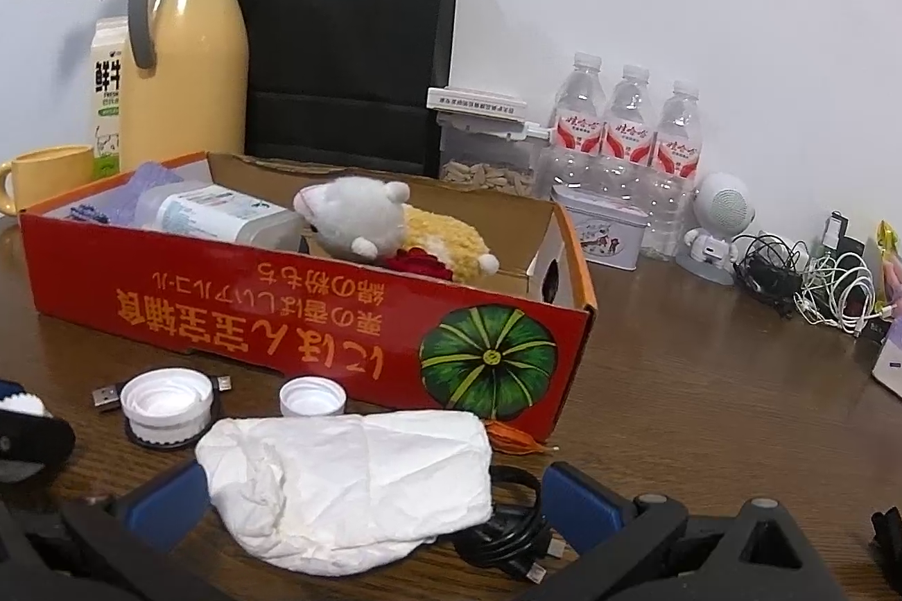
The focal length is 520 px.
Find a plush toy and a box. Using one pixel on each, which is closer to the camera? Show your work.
Plush toy: pixel (365, 220), depth ≈ 27.3 cm
Box: pixel (403, 342), depth ≈ 22.3 cm
Depths: 22.3 < 27.3
Closer: box
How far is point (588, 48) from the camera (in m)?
0.515
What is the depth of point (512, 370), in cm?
21.5
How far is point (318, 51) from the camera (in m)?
0.508
